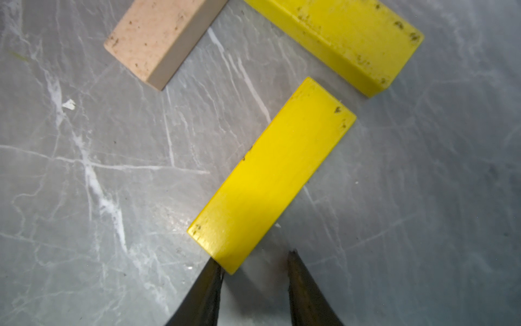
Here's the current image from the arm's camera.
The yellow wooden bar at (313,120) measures 2.9 centimetres across.
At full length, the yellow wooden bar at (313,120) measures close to 9.1 centimetres.
